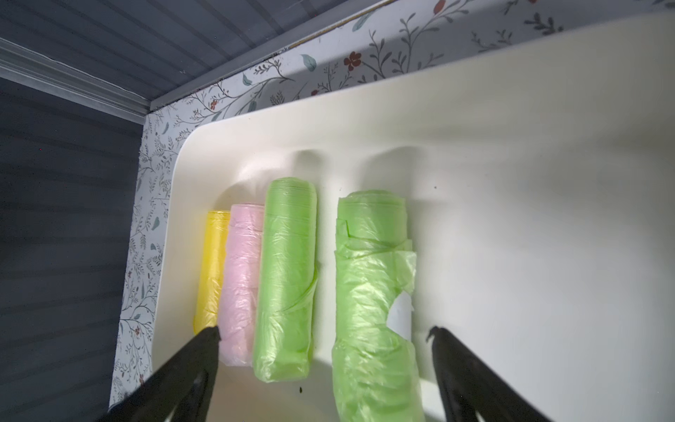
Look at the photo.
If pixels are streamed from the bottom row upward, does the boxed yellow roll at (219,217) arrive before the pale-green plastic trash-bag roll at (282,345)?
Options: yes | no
no
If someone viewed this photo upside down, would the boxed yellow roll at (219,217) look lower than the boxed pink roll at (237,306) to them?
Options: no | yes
yes
